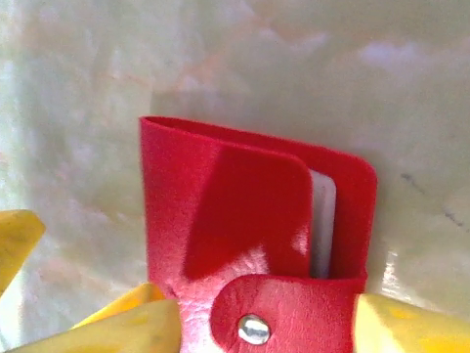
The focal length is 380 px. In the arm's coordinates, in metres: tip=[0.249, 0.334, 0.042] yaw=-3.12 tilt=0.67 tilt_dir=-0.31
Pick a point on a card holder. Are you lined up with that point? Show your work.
Card holder: pixel (230, 193)
Where the gripper would land if lowered straight down: (288, 299)
Offset right in the picture ≈ -0.017 m
Offset up in the picture ≈ 0.026 m
Picture right, in the arm's axes = (cos(yaw), sin(yaw)) = (cos(-3.12), sin(-3.12)) = (-1.000, -0.022)
Picture up, in the arm's axes = (-sin(yaw), cos(yaw)) = (0.022, -1.000)
Move = offset right * picture right + offset up * picture up = -0.017 * (-1.000, -0.022) + 0.026 * (0.022, -1.000) = (0.018, -0.026) m
Target = tip + move = (0.249, 0.334) + (0.018, -0.026) = (0.267, 0.308) m
Distance to move = sqrt(0.018^2 + (-0.026)^2) = 0.032 m
Lined up (within 0.02 m)? 0.032 >= 0.02, so no
